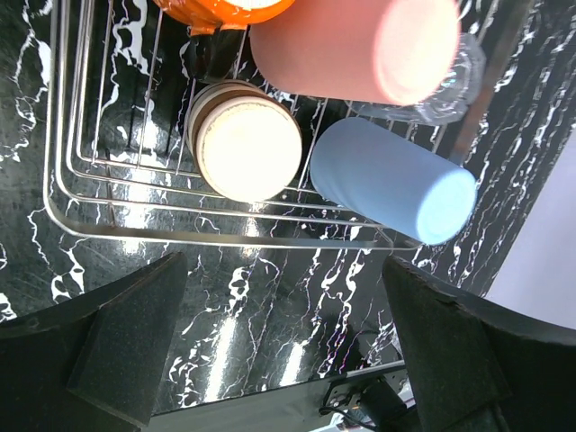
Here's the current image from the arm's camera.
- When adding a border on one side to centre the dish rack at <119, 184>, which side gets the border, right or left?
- Left
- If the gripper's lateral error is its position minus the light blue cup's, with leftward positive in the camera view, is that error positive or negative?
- Positive
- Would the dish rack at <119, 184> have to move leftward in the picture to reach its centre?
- No
